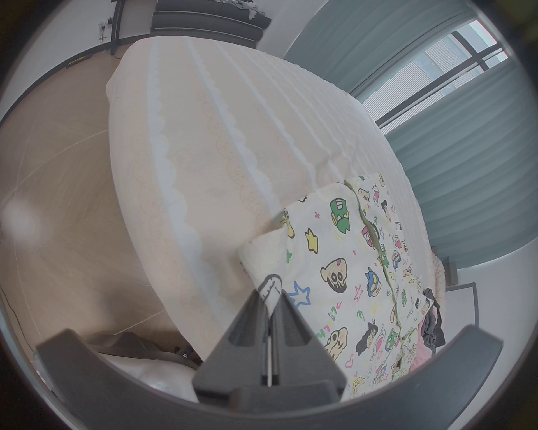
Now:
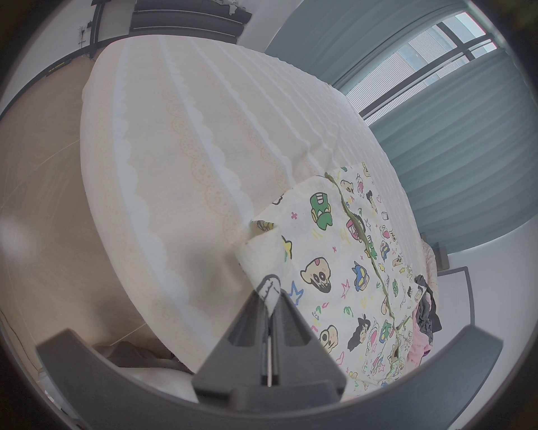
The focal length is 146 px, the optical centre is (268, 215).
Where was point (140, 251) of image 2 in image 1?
[175, 242]
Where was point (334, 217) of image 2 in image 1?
[352, 223]
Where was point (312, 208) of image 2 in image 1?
[332, 212]
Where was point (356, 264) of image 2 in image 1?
[369, 270]
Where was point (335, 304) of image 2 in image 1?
[348, 306]
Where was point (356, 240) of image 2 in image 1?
[371, 247]
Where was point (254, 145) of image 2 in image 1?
[282, 151]
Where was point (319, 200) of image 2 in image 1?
[339, 205]
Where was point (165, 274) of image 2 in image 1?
[199, 265]
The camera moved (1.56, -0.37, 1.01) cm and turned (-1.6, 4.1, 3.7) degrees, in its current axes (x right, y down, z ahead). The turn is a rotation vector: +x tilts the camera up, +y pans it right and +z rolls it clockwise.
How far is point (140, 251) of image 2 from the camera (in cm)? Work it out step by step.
Same point in image 1: (175, 242)
Lens distortion: too large to triangulate
Depth ≈ 7.7 cm
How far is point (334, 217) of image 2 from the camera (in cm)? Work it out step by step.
Same point in image 1: (352, 223)
Lens distortion: too large to triangulate
Depth ≈ 19.1 cm
